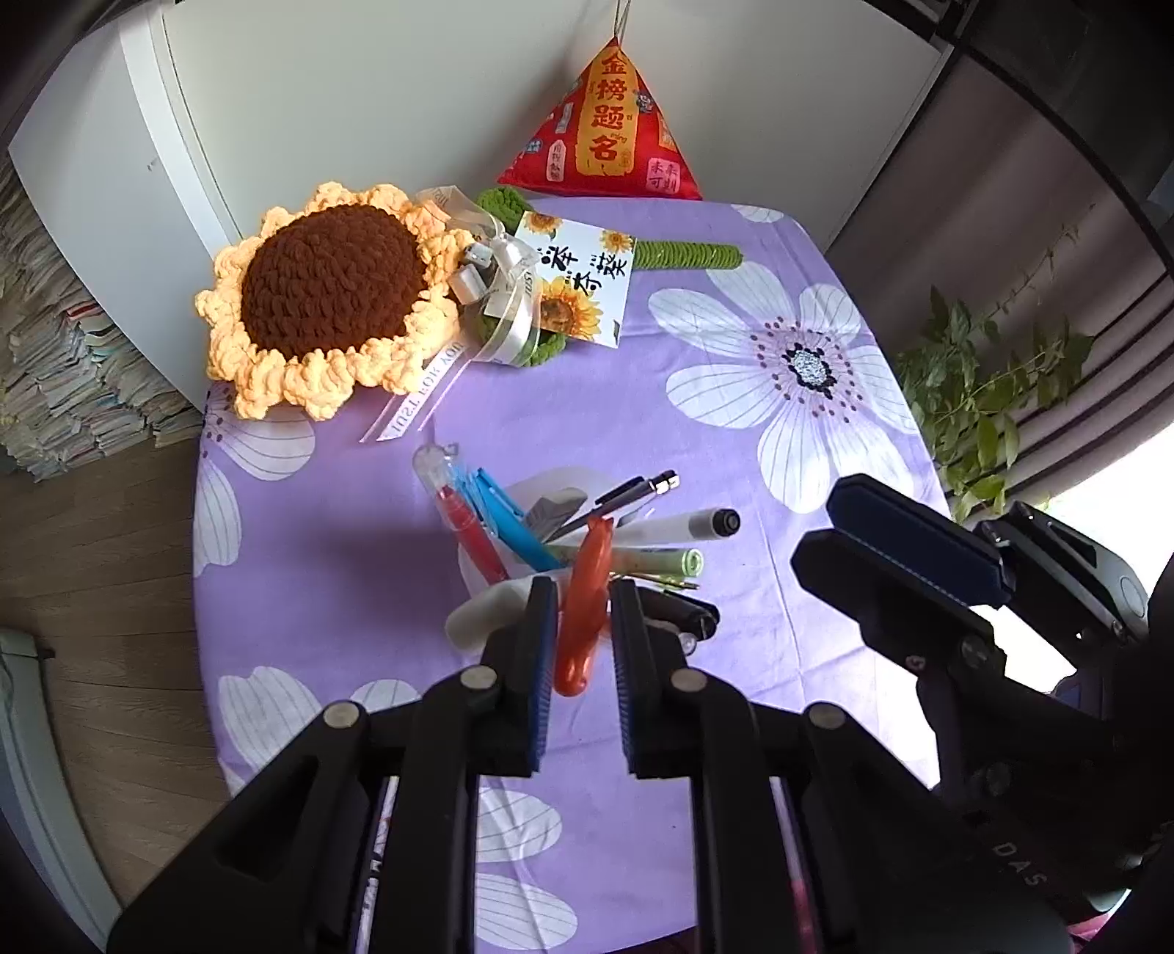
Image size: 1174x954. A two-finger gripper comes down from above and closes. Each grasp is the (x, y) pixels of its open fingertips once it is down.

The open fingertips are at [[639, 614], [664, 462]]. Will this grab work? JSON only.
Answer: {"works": false, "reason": "blocked"}

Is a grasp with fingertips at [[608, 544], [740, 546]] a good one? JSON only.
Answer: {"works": true}

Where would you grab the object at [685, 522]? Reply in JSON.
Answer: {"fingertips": [[588, 546], [756, 534]]}

